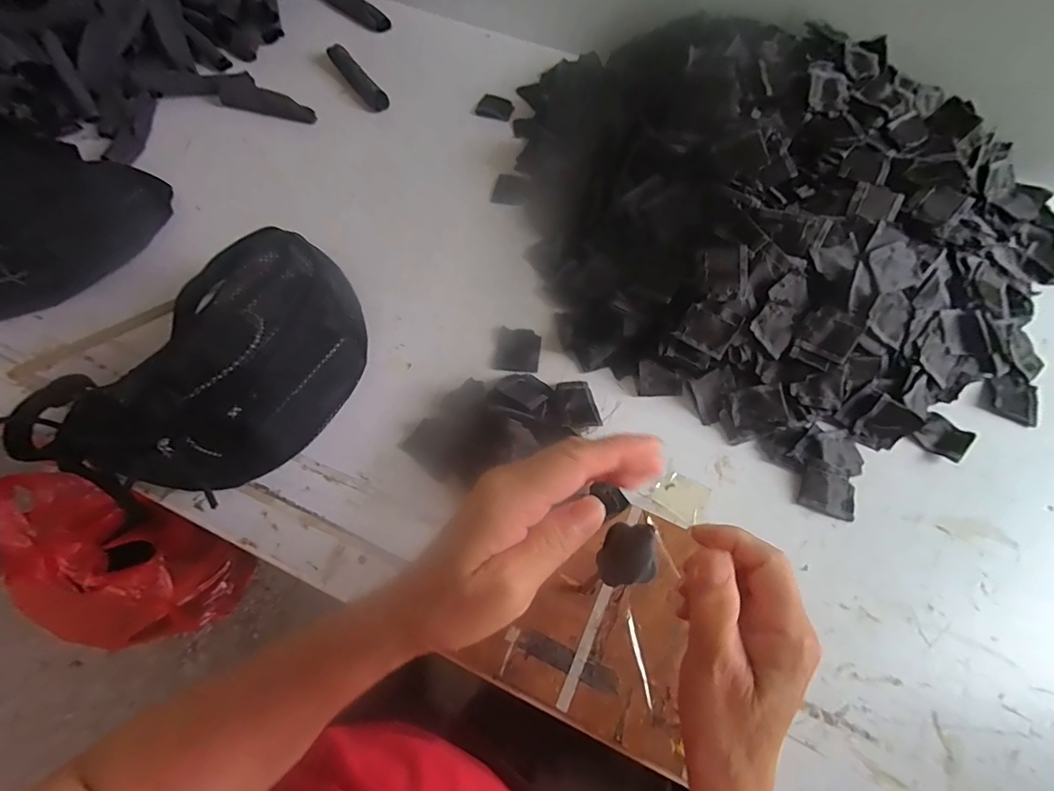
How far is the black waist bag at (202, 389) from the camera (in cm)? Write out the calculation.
Endpoints: (13, 459), (307, 239)
Real span ~ 34.3 cm
Span in pixels = sqrt((307 - 13)**2 + (459 - 239)**2) = 367 px
Focal length ~ 470 px
Depth = focal length * real span / span in pixels = 470 * 34.3 / 367 = 43.9 cm
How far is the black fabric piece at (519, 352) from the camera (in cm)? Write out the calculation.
Endpoints: (494, 347), (540, 353)
Real span ~ 5.1 cm
Span in pixels = sqrt((540 - 494)**2 + (353 - 347)**2) = 46 px
Depth = focal length * real span / span in pixels = 470 * 5.1 / 46 = 52.1 cm
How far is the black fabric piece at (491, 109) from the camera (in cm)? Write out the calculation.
Endpoints: (477, 103), (513, 111)
Real span ~ 5.6 cm
Span in pixels = sqrt((513 - 477)**2 + (111 - 103)**2) = 37 px
Depth = focal length * real span / span in pixels = 470 * 5.6 / 37 = 71.1 cm
